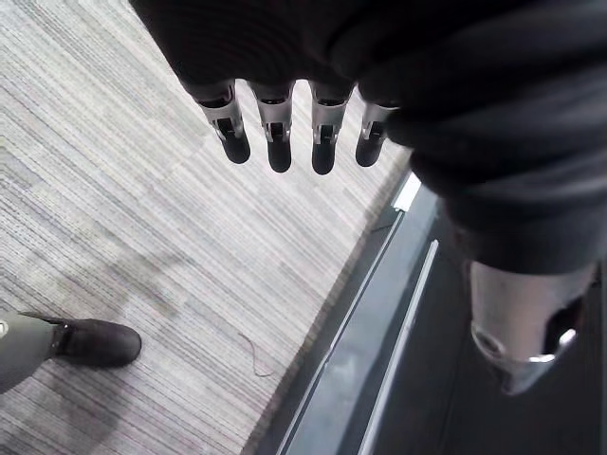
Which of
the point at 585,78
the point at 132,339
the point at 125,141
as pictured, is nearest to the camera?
the point at 585,78

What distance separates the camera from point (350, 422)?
19.31 inches

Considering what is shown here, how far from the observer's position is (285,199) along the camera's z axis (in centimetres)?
65.8

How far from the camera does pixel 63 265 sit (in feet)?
1.472

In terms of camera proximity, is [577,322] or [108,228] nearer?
[577,322]

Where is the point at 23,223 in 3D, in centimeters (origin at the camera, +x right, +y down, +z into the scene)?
(-44.1, -1.9, 43.6)

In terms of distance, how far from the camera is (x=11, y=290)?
41.4cm

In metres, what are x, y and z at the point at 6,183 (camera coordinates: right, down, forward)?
(-0.470, -0.080, 0.436)

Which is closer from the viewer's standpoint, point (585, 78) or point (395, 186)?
point (585, 78)

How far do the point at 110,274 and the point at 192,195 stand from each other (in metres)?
0.194

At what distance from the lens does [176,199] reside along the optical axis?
0.550m

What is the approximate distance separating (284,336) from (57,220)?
43.7 cm

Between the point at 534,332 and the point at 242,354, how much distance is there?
1.790ft

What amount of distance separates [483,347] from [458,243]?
1.36 inches

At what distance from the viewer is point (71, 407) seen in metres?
0.422

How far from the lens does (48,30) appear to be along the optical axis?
1.664 ft

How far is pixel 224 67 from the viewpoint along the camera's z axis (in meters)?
0.084

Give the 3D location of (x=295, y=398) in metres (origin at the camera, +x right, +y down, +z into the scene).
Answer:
(-0.030, 0.281, 0.500)

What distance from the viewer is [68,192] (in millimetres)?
473

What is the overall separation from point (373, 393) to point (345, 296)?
185mm

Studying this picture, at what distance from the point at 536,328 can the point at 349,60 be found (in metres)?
0.077

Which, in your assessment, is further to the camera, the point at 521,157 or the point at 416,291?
the point at 416,291

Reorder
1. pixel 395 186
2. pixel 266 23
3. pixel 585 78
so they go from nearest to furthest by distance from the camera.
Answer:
pixel 585 78
pixel 266 23
pixel 395 186
